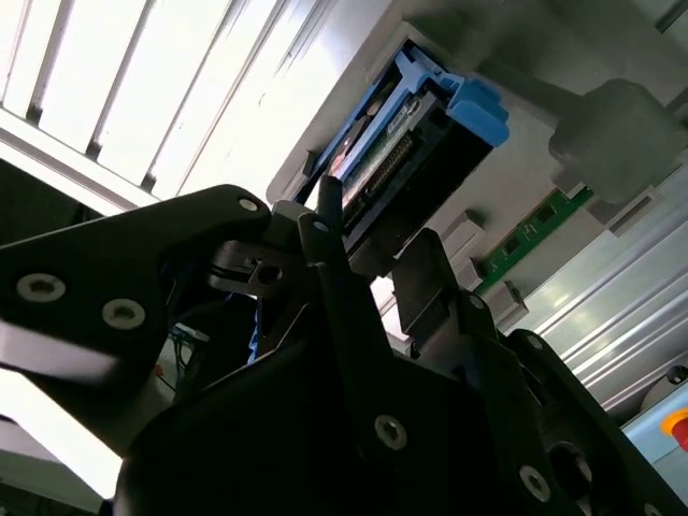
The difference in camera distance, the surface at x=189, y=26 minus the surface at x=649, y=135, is 119 mm.
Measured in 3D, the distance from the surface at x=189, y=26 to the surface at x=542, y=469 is 270 mm.
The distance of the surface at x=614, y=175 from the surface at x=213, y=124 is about 227 mm.
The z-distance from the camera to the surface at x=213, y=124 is 272 mm.
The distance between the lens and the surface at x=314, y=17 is 239 mm.
